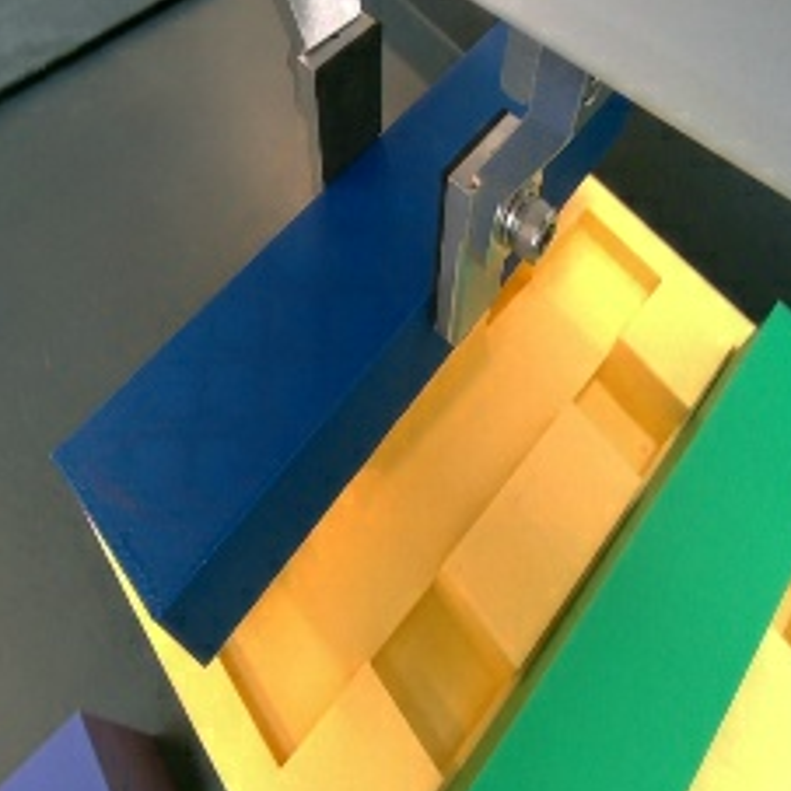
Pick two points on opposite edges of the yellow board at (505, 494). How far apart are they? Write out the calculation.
True span ≈ 22.9 cm
Opposite edges: (207, 752), (726, 303)
Span in pixels = √((726 − 207)² + (752 − 303)²) = 686 px
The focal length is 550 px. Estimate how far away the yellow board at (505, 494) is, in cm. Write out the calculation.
Distance = focal length × true span ÷ span in pixels = 550 × 22.9 ÷ 686 = 18.4 cm
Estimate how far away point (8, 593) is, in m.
0.217
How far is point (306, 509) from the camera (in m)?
0.129
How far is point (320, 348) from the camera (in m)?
0.129
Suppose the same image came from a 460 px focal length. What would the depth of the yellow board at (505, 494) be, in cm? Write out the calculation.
Distance = focal length × true span ÷ span in pixels = 460 × 22.9 ÷ 686 = 15.4 cm
